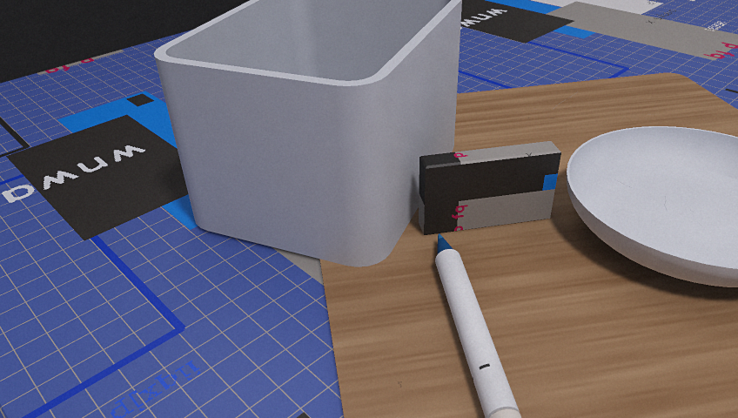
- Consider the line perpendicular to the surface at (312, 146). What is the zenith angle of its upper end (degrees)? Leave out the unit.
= 90
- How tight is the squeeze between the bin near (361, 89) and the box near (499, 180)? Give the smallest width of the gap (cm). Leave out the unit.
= 0.4
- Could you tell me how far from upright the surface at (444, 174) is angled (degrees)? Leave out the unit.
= 0
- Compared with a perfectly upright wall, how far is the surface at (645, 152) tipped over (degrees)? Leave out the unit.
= 40
